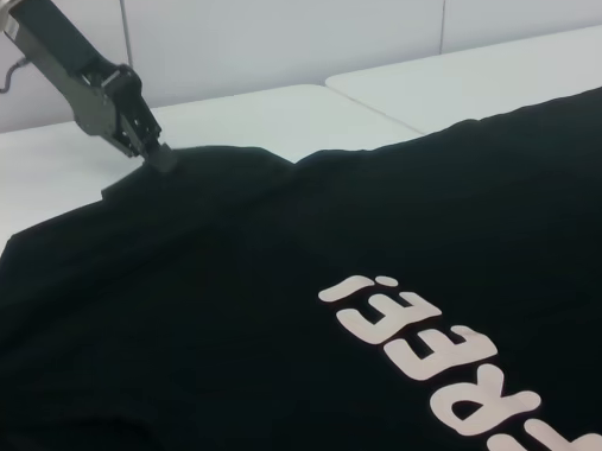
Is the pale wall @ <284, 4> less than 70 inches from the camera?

Yes.

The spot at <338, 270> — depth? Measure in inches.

17.5

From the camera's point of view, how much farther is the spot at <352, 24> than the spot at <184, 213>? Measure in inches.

13.0

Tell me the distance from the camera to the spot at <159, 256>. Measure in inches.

17.9

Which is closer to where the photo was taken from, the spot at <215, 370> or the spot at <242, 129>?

spot at <215, 370>

